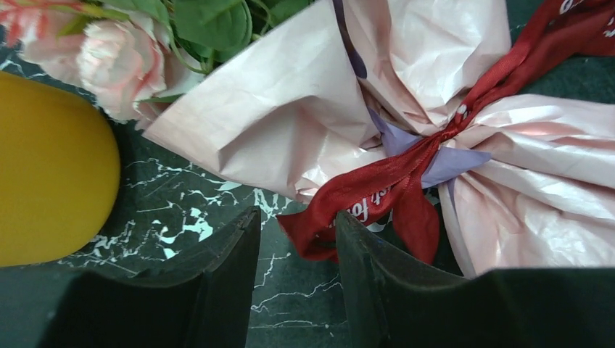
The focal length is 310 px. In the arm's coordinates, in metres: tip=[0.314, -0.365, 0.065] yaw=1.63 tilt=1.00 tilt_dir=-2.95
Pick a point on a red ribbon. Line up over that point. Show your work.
Red ribbon: pixel (560, 34)
Spot straight below the gripper: (298, 214)
Error right in the picture: about 0.118 m
Error up in the picture: about 0.078 m
Picture right, in the arm's axes = (cos(yaw), sin(yaw)) = (cos(1.63), sin(1.63)) = (-0.059, 0.998)
Picture up, in the arm's axes = (-sin(yaw), cos(yaw)) = (-0.998, -0.059)
Move = error right * picture right + error up * picture up = 0.118 * (-0.059, 0.998) + 0.078 * (-0.998, -0.059) = (-0.085, 0.113) m
Target = tip + move = (0.314, -0.365) + (-0.085, 0.113) = (0.229, -0.252) m
Distance to move = sqrt((-0.085)^2 + 0.113^2) = 0.141 m
Lined up before moving (within 0.02 m)? 0.141 >= 0.02, so no
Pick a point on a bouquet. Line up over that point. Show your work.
Bouquet: pixel (133, 50)
Spot straight below the gripper: (298, 214)
Error right in the picture: about -0.069 m
Error up in the picture: about 0.074 m
Picture right, in the arm's axes = (cos(yaw), sin(yaw)) = (cos(1.63), sin(1.63)) = (-0.059, 0.998)
Picture up, in the arm's axes = (-sin(yaw), cos(yaw)) = (-0.998, -0.059)
Move = error right * picture right + error up * picture up = -0.069 * (-0.059, 0.998) + 0.074 * (-0.998, -0.059) = (-0.070, -0.073) m
Target = tip + move = (0.314, -0.365) + (-0.070, -0.073) = (0.244, -0.438) m
Distance to move = sqrt((-0.070)^2 + (-0.073)^2) = 0.101 m
Lined up before moving (within 0.02 m)? 0.101 >= 0.02, so no
